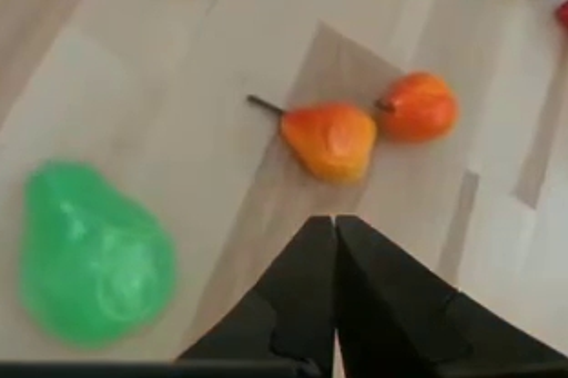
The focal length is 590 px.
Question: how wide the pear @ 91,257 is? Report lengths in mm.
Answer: ~49 millimeters

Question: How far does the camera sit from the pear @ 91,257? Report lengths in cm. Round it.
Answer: ~18 centimeters

